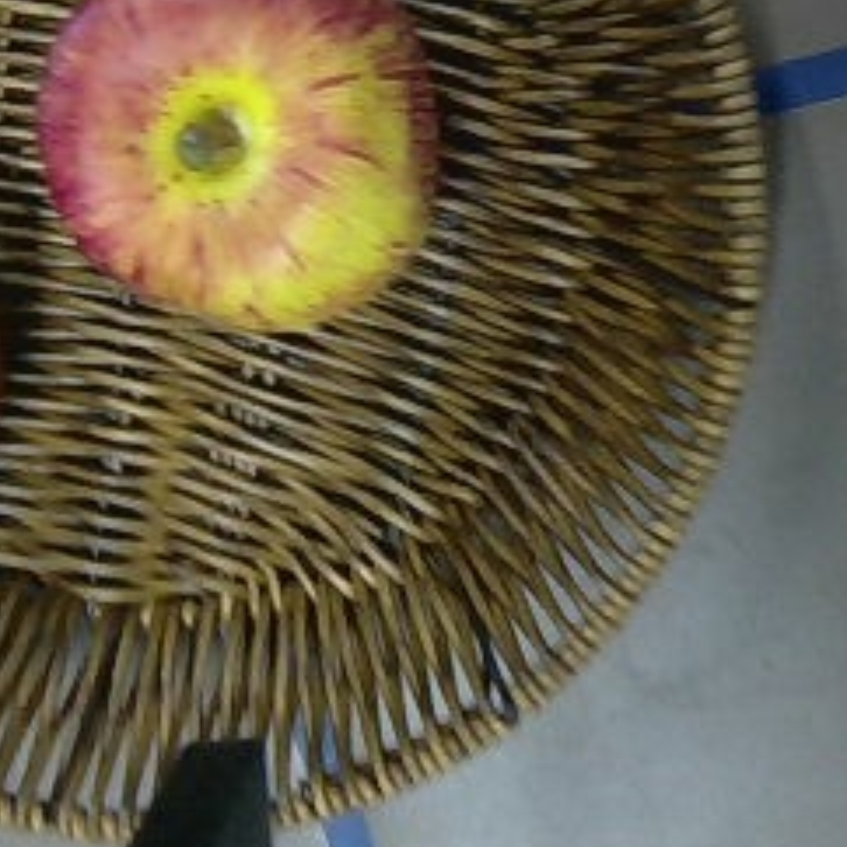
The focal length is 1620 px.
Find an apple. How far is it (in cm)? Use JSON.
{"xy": [232, 106], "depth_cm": 26.9}
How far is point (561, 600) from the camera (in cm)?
32.8
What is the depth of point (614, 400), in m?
0.325
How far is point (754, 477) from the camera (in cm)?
35.0
